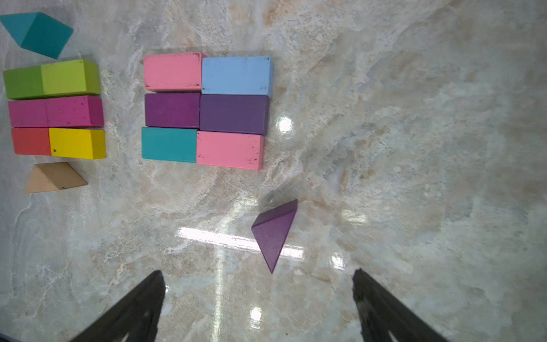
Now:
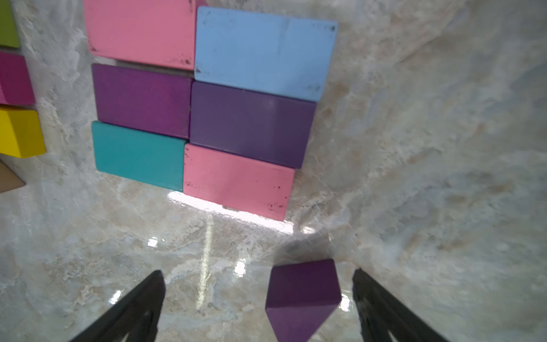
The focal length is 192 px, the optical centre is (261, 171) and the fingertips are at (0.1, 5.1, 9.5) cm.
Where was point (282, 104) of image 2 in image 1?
[248, 99]
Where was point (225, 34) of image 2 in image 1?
[216, 69]
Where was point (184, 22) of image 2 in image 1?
[195, 66]
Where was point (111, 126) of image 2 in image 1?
[153, 127]
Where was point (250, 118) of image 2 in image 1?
[232, 110]
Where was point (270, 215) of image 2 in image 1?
[250, 166]
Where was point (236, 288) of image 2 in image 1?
[236, 239]
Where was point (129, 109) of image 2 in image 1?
[165, 116]
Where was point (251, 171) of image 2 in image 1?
[236, 140]
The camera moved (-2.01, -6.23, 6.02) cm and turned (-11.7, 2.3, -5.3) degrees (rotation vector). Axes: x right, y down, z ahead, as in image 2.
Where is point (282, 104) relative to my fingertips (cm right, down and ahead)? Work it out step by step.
In image 1: (248, 99)
Lens distortion: small, but non-square pixels can throw off triangulation
Depth by eye ≈ 9.0 cm
Right of the camera ≈ 1.0 cm
Down from the camera ≈ -2.9 cm
Offset = (right, down, depth) − fingertips = (1.0, -2.9, 9.0) − (0.1, 5.1, 9.5) = (0.9, -8.0, -0.5) cm
Between the fingers? no
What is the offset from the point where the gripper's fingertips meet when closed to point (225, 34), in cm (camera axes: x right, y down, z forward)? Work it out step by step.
In image 1: (216, 69)
Lens distortion: small, but non-square pixels can throw off triangulation
Depth by eye ≈ 8.7 cm
Right of the camera ≈ -1.6 cm
Down from the camera ≈ -5.8 cm
Offset = (right, down, depth) − fingertips = (-1.6, -5.8, 8.7) − (0.1, 5.1, 9.5) = (-1.7, -10.9, -0.8) cm
Between the fingers? no
